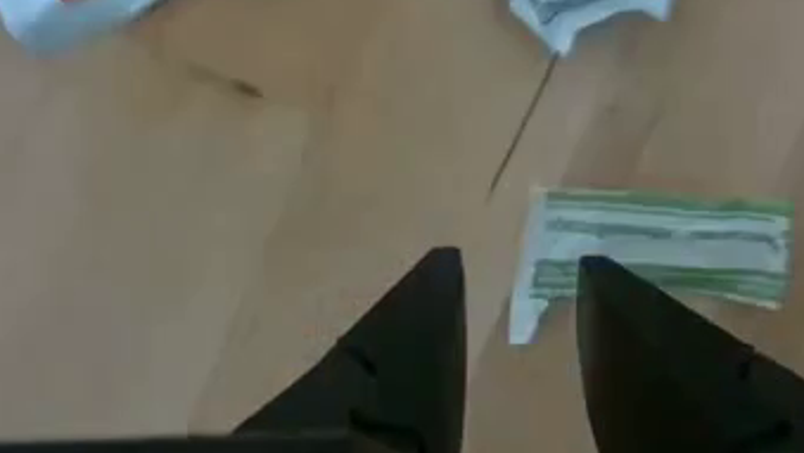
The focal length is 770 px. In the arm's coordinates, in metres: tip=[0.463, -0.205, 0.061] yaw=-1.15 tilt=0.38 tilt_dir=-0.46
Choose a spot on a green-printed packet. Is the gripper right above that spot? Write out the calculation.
Green-printed packet: at (667, 245)
Where the gripper would land: (455, 228)
Gap right in the picture ≈ 0.045 m
Gap up in the picture ≈ -0.006 m
Picture right, in the arm's axes = (cos(yaw), sin(yaw)) = (cos(-1.15), sin(-1.15)) = (0.408, -0.913)
Picture up, in the arm's axes = (-sin(yaw), cos(yaw)) = (0.913, 0.408)
Move = gap right * picture right + gap up * picture up = 0.045 * (0.408, -0.913) + (-0.006) * (0.913, 0.408) = (0.013, -0.044) m
Goal = tip + move = (0.463, -0.205) + (0.013, -0.044) = (0.476, -0.249) m
Distance to move = sqrt(0.013^2 + (-0.044)^2) = 0.046 m
Lined up (within 0.02 m)? 0.046 >= 0.02, so no
